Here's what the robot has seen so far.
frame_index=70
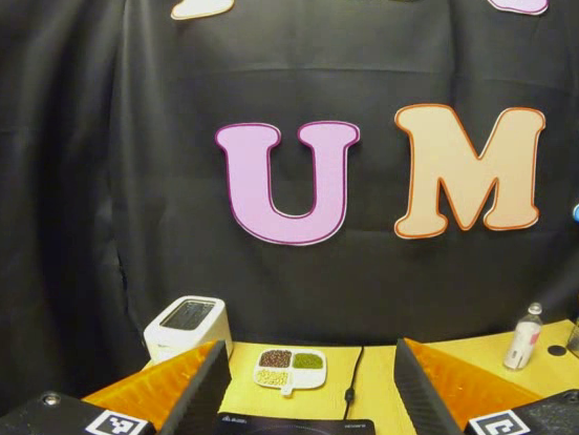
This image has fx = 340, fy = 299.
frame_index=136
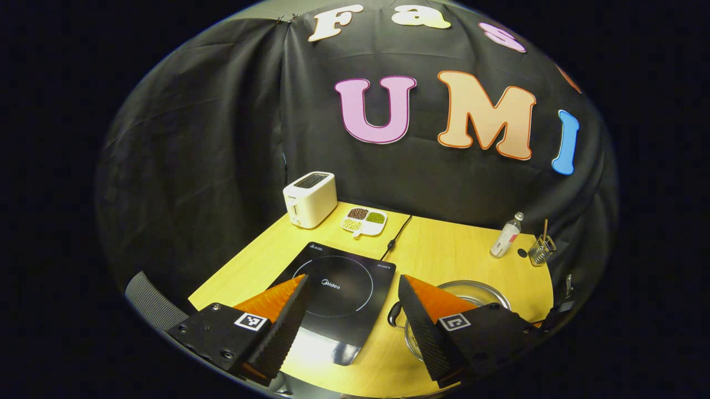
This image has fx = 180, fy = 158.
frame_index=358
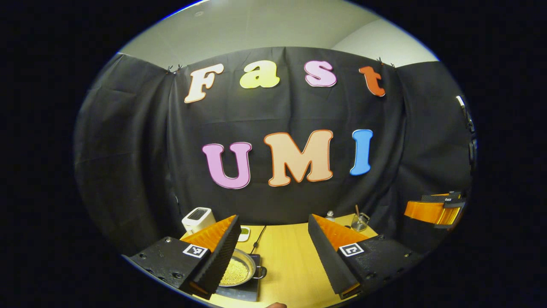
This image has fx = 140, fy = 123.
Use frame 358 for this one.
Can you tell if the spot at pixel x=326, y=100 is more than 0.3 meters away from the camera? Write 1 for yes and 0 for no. 1
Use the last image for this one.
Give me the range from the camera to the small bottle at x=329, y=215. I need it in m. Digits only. 0.788
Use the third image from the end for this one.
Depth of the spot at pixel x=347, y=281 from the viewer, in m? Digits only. 0.764
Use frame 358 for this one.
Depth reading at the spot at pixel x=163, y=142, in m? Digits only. 0.742
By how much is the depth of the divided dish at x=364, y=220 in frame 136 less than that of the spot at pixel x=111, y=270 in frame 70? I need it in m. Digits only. 0.167
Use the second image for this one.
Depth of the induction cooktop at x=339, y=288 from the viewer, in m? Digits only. 0.370
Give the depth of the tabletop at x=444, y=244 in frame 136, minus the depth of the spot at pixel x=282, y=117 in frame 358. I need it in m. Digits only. -0.167
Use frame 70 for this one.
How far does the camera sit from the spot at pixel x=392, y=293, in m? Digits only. 0.758
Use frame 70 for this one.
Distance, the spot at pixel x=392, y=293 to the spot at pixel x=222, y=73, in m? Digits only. 0.725
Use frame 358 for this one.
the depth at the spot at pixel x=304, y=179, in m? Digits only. 0.768
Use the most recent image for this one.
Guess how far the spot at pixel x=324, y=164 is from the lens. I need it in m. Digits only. 0.750
